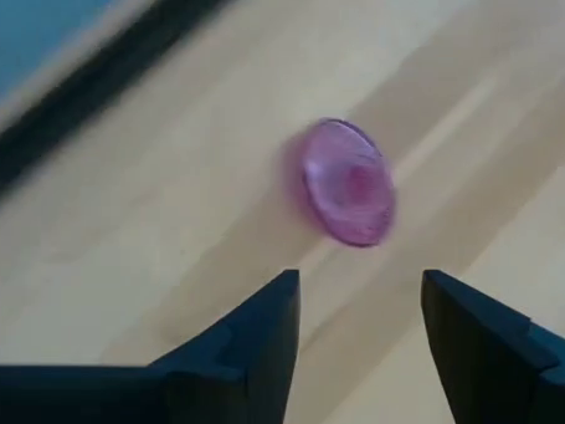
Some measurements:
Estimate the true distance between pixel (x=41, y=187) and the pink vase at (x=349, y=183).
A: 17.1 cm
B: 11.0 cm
A: 17.1 cm
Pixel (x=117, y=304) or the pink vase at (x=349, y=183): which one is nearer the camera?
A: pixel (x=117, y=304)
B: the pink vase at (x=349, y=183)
B: the pink vase at (x=349, y=183)
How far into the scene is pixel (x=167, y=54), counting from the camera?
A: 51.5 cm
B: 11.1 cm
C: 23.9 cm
C: 23.9 cm
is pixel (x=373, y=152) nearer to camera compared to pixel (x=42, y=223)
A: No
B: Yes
B: Yes
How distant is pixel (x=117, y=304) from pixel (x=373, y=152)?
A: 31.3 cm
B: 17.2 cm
B: 17.2 cm
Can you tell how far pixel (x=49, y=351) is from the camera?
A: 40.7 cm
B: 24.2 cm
B: 24.2 cm
